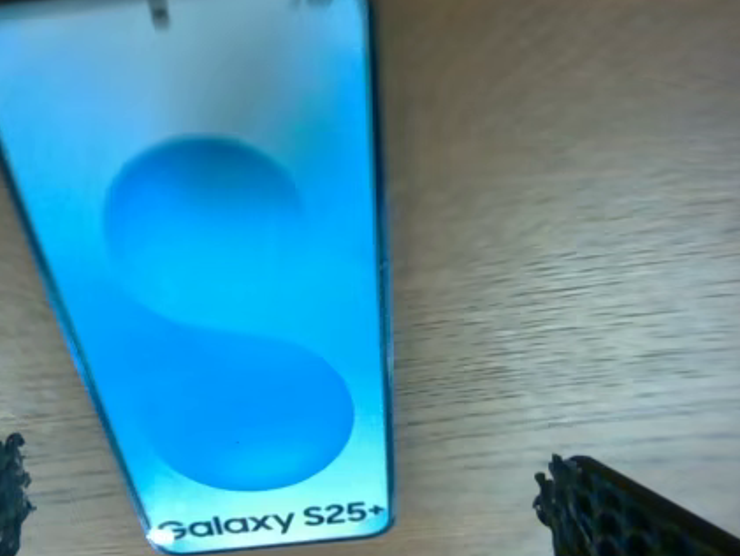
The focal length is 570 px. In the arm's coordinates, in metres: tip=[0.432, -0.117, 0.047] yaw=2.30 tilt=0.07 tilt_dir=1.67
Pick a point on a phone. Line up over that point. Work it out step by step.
Phone: pixel (176, 94)
Spot straight below the gripper: (281, 341)
Gap right in the picture: about -0.019 m
Gap up in the picture: about 0.056 m
Picture right, in the arm's axes = (cos(yaw), sin(yaw)) = (cos(2.30), sin(2.30)) = (-0.666, 0.746)
Picture up, in the arm's axes = (-sin(yaw), cos(yaw)) = (-0.746, -0.666)
Move = gap right * picture right + gap up * picture up = -0.019 * (-0.666, 0.746) + 0.056 * (-0.746, -0.666) = (-0.029, -0.051) m
Goal = tip + move = (0.432, -0.117) + (-0.029, -0.051) = (0.403, -0.168) m
Length of the move = sqrt((-0.029)^2 + (-0.051)^2) = 0.059 m
Already lined up (within 0.02 m)? 0.059 >= 0.02, so no
